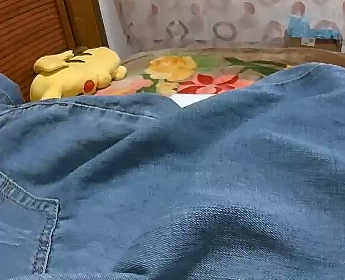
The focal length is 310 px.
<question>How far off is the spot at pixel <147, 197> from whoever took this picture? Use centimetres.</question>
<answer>Depth: 17.5 cm.</answer>
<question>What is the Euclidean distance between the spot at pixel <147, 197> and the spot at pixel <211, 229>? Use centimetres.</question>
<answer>Just about 5.6 cm.</answer>
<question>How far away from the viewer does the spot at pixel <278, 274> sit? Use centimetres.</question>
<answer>Close to 11.8 cm.</answer>
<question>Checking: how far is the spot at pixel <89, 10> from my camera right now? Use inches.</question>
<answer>Roughly 76.4 in from the viewpoint.</answer>
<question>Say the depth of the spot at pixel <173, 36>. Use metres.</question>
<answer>2.076 m from the camera.</answer>
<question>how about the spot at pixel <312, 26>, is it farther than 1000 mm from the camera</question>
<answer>Yes.</answer>
